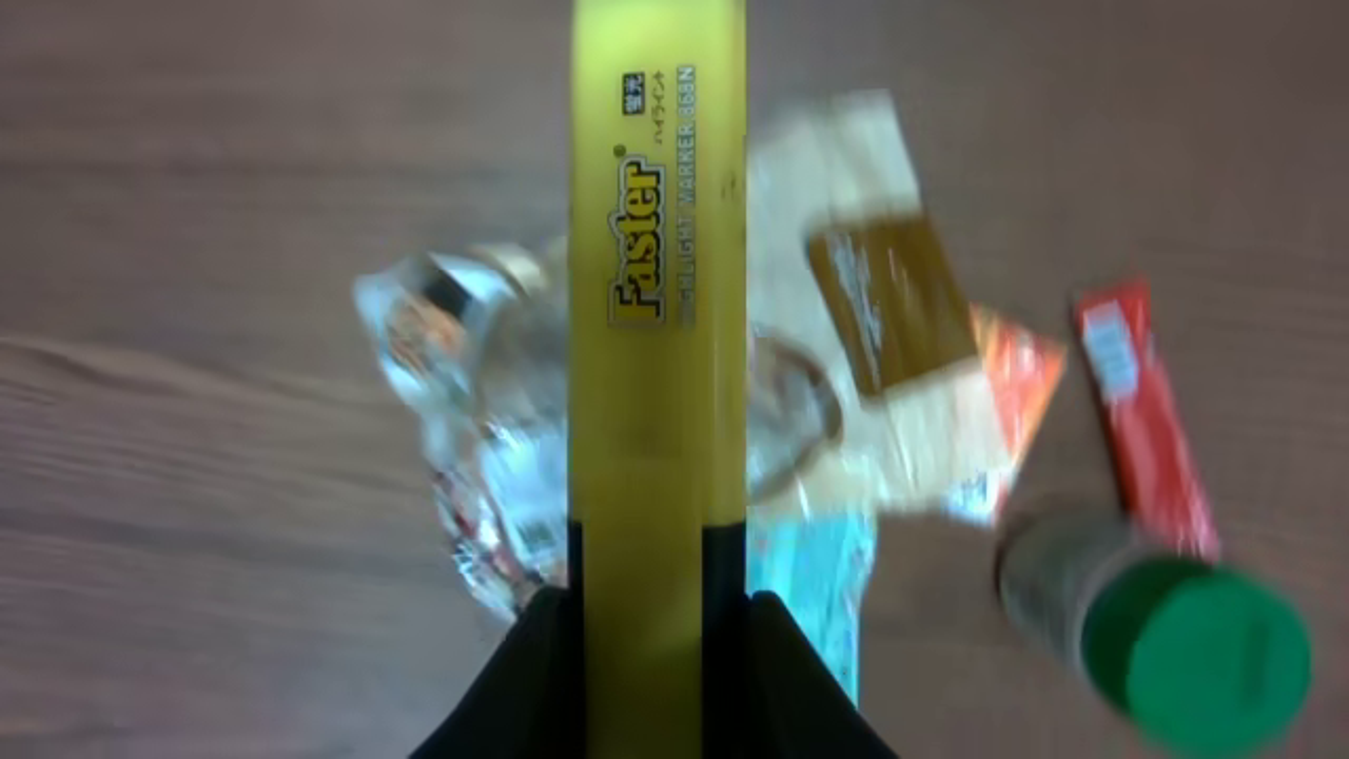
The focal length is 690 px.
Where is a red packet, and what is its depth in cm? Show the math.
Position in the image: (1141, 412)
Endpoints: (1106, 438), (1179, 418)
Span in pixels = sqrt((1179 - 1106)**2 + (438 - 418)**2) = 76 px
Physical span ~ 3.1 cm
Distance = focal length * physical span / span in pixels = 690 * 3.1 / 76 = 28.1 cm
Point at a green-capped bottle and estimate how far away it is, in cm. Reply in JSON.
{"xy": [1185, 648], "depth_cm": 22.9}
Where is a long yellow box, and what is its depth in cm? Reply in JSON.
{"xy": [656, 317], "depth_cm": 8.5}
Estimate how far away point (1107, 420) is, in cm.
29.8
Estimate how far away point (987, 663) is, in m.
0.314
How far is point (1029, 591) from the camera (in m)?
0.284
